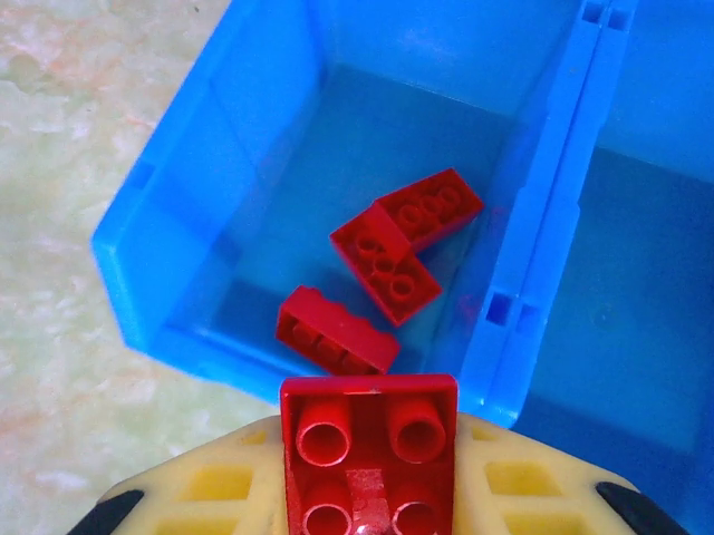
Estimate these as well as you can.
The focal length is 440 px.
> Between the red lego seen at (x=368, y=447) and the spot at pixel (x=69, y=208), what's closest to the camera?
The closer one is the red lego seen at (x=368, y=447).
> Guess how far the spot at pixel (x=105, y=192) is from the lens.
Maybe 28.8 centimetres.
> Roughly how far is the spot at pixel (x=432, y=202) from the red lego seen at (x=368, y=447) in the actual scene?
18.4 centimetres or so.
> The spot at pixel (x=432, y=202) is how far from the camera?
That's 24.3 centimetres.
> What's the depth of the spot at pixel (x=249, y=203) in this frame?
It's roughly 25.1 centimetres from the lens.
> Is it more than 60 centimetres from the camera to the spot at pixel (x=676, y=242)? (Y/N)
N
